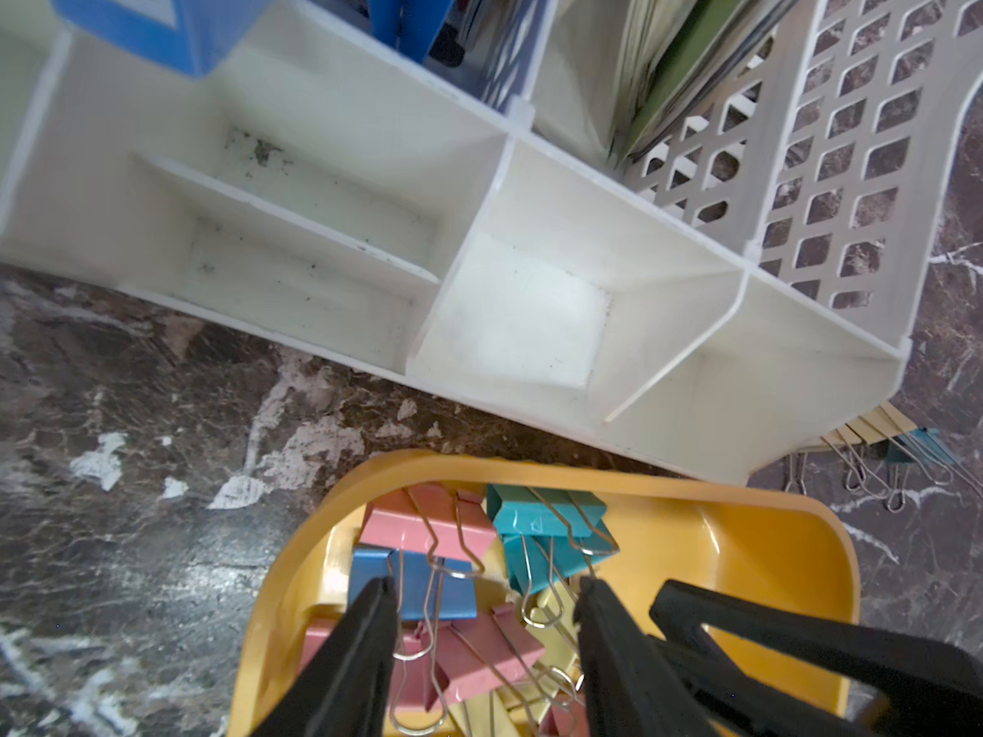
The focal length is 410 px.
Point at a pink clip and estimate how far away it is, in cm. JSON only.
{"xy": [473, 646], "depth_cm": 17.0}
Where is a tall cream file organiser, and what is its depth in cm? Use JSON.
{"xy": [465, 224], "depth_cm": 11.3}
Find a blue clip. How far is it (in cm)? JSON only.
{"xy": [375, 561], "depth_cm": 16.6}
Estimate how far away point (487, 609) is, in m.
0.189
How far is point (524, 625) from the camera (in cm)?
18.7
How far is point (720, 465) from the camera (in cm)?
20.0
